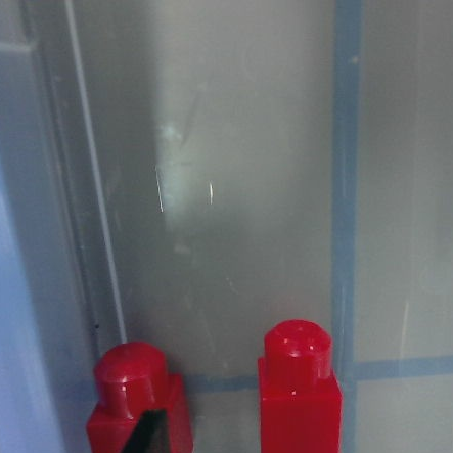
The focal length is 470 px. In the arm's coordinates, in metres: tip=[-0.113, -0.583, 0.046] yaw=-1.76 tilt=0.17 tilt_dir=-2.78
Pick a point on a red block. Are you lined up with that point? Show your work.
Red block: at (302, 399)
Where the gripper would land: (302, 389)
Error right in the picture ~ -0.001 m
Error up in the picture ~ -0.003 m
Picture right, in the arm's axes = (cos(yaw), sin(yaw)) = (cos(-1.76), sin(-1.76)) = (-0.188, -0.982)
Picture up, in the arm's axes = (-sin(yaw), cos(yaw)) = (0.982, -0.188)
Move = error right * picture right + error up * picture up = -0.001 * (-0.188, -0.982) + (-0.003) * (0.982, -0.188) = (-0.003, 0.002) m
Goal = tip + move = (-0.113, -0.583) + (-0.003, 0.002) = (-0.116, -0.581) m
Distance to move = sqrt((-0.003)**2 + 0.002**2) = 0.004 m
Lined up (within 0.02 m)? 0.004 < 0.02, so yes
